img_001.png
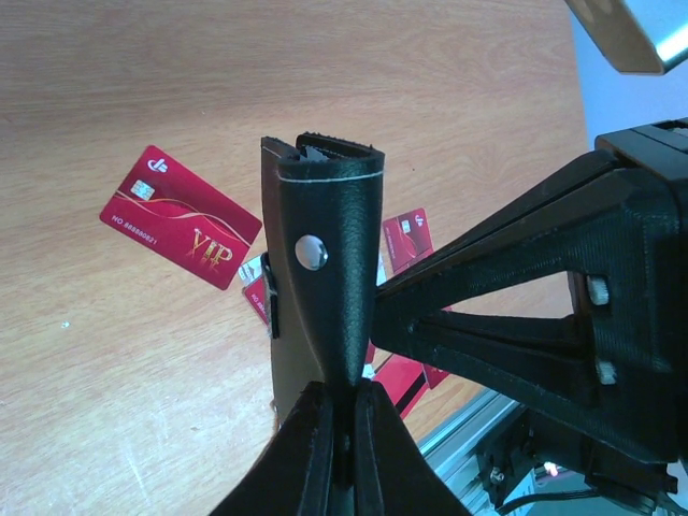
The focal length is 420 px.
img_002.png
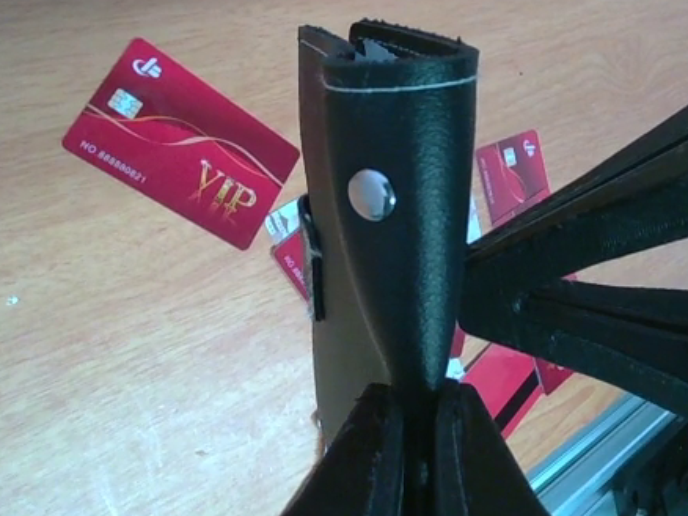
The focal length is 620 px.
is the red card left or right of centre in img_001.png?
Left
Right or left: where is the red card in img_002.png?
Left
